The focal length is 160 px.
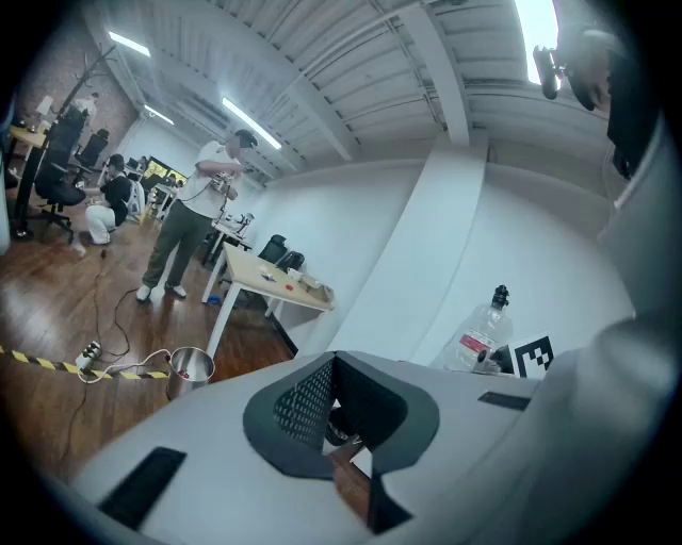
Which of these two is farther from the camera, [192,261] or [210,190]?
[192,261]

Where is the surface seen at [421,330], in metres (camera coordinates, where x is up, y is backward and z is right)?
(-0.386, -0.869, 0.515)

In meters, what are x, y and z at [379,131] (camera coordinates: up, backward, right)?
(1.903, -1.810, 0.608)

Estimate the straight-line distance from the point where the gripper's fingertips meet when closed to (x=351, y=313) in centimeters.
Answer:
113.7

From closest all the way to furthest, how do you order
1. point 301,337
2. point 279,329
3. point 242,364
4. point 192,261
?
point 242,364 < point 301,337 < point 279,329 < point 192,261

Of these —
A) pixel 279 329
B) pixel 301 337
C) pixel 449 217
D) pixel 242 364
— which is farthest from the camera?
pixel 279 329

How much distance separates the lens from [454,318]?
95.6cm

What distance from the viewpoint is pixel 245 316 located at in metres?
1.85

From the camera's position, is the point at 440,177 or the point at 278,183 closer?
the point at 440,177

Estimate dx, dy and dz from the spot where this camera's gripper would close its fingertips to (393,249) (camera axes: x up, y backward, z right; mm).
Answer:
(188, -1076, 431)

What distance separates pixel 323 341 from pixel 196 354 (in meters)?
1.11

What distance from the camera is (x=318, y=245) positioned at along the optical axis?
2133 millimetres

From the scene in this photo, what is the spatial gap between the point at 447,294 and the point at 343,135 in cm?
246.0

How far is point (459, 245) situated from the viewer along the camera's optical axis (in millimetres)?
897

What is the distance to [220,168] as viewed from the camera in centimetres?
107.2

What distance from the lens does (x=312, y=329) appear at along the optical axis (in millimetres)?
1617

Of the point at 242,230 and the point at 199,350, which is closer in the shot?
the point at 199,350

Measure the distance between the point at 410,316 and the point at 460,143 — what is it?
1.64 m

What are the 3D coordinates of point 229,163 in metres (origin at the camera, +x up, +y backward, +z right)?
(0.926, -1.126, -0.950)

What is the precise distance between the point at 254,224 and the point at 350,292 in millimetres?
3993

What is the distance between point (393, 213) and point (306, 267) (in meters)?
1.27

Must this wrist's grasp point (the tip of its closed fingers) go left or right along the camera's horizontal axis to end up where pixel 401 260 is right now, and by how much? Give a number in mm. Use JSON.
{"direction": "right", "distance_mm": 463}

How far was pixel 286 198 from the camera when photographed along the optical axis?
11.395 ft

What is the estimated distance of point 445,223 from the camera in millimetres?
999

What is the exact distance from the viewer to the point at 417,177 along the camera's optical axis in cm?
155.2

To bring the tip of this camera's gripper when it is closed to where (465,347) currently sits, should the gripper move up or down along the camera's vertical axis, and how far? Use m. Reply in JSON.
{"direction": "down", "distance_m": 0.392}

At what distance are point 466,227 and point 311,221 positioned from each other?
2046 mm
